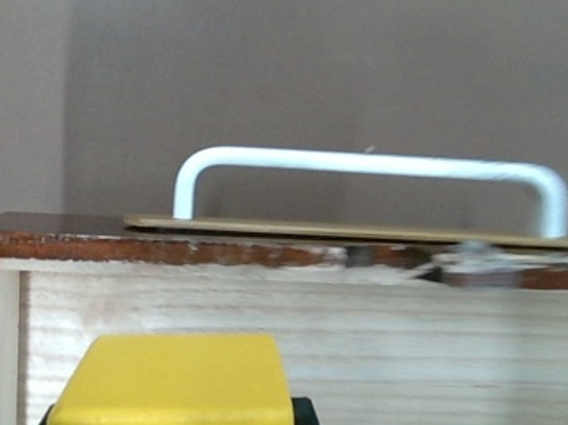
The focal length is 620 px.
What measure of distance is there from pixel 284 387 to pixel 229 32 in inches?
10.79

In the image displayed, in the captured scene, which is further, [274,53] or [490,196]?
[490,196]

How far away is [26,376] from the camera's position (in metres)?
0.265

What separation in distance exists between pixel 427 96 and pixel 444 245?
0.591 feet

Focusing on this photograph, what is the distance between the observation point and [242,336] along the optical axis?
0.159 meters

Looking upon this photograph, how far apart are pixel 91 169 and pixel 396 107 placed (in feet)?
0.628

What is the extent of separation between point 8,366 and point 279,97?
0.216 m

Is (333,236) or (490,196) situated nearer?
(333,236)

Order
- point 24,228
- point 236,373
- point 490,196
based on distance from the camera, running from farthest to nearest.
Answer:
point 490,196 > point 24,228 > point 236,373

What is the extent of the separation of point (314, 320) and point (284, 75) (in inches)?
6.24

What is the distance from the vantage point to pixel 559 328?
305 mm

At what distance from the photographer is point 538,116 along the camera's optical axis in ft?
1.331

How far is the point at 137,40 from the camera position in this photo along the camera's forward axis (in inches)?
13.96

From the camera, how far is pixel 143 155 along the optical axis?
1.207ft

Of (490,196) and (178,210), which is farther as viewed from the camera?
(490,196)

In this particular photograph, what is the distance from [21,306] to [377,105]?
239 millimetres

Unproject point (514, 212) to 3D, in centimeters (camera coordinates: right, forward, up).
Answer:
(14.9, 41.6, 0.0)

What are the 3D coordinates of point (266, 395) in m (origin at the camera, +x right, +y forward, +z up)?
(-0.004, 0.127, -0.038)

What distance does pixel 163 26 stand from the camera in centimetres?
35.5

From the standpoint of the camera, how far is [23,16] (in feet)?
1.118

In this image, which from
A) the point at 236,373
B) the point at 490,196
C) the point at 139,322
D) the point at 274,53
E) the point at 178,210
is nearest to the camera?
the point at 236,373

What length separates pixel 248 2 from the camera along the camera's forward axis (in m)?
0.361

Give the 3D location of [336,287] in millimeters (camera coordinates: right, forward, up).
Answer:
(23, 287, -34)
